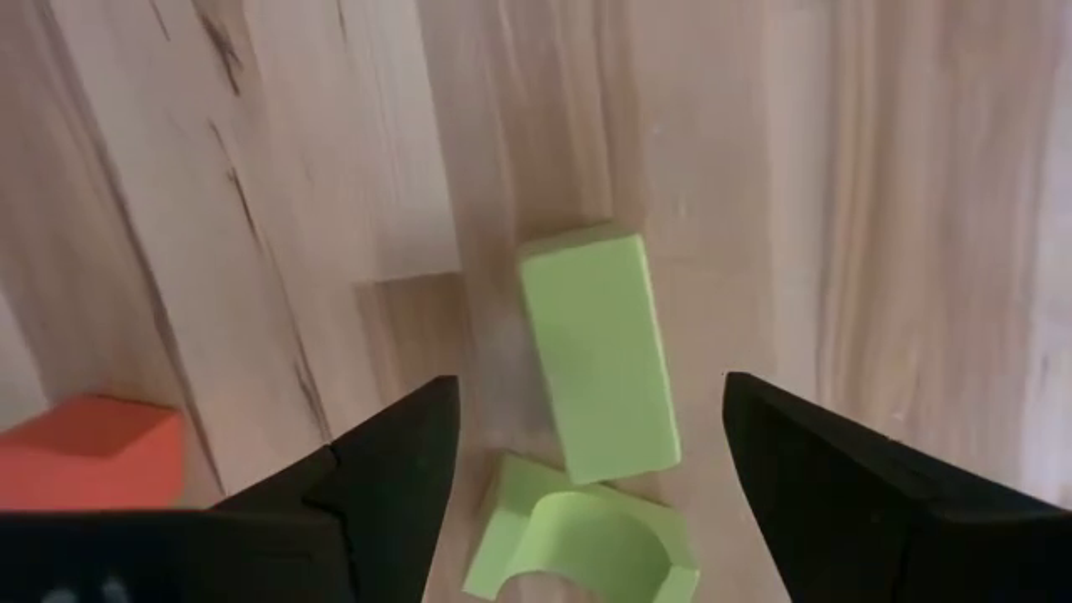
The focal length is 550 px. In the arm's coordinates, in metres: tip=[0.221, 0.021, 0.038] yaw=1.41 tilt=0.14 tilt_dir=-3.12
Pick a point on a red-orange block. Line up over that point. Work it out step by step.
Red-orange block: at (91, 458)
Where the gripper would land: (591, 353)
Gap right in the picture ≈ -0.127 m
Gap up in the picture ≈ -0.027 m
Picture right, in the arm's axes = (cos(yaw), sin(yaw)) = (cos(1.41), sin(1.41)) = (0.160, 0.987)
Picture up, in the arm's axes = (-sin(yaw), cos(yaw)) = (-0.987, 0.160)
Move = gap right × picture right + gap up × picture up = -0.127 × (0.160, 0.987) + (-0.027) × (-0.987, 0.160) = (0.006, -0.130) m
New position = tip + move = (0.221, 0.021) + (0.006, -0.130) = (0.227, -0.109) m
Distance to move = √(0.006² + (-0.130)²) = 0.130 m
Lined up before the move (within 0.02 m)? 0.130 ≥ 0.02, so no
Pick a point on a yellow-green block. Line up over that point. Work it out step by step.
Yellow-green block: at (587, 282)
Where the gripper would land: (591, 353)
Gap right in the picture ≈ -0.002 m
Gap up in the picture ≈ 0.018 m
Picture right, in the arm's axes = (cos(yaw), sin(yaw)) = (cos(1.41), sin(1.41)) = (0.160, 0.987)
Picture up, in the arm's axes = (-sin(yaw), cos(yaw)) = (-0.987, 0.160)
Move = gap right × picture right + gap up × picture up = -0.002 × (0.160, 0.987) + 0.018 × (-0.987, 0.160) = (-0.018, 0.001) m
New position = tip + move = (0.221, 0.021) + (-0.018, 0.001) = (0.203, 0.022) m
Distance to move = √((-0.018)² + 0.001²) = 0.018 m
Lined up before the move (within 0.02 m)? 0.018 < 0.02, so yes
